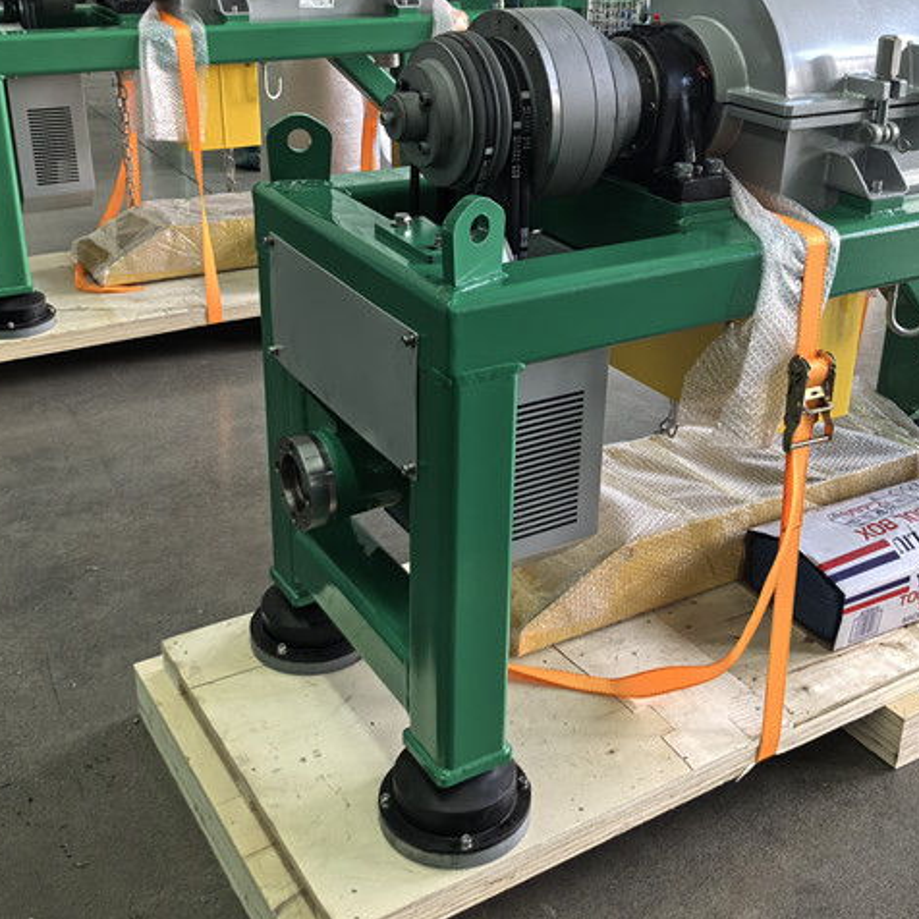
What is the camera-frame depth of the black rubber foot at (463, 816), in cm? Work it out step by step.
Opposite edges: (377, 804), (531, 804)
Real size across the view ≈ 23.3 cm
Size in pixels = 531 − 377 = 154 px
Focal length ≈ 1200 px
Distance = focal length × real size ÷ size in pixels = 1200 × 23.3 ÷ 154 = 181.6 cm
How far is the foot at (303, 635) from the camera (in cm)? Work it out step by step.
Opposite edges: (253, 612), (356, 662)
Real size across the view ≈ 21.2 cm
Size in pixels = √((356 − 253)² + (662 − 612)²) = 114 px
Distance = focal length × real size ÷ size in pixels = 1200 × 21.2 ÷ 114 = 223.2 cm
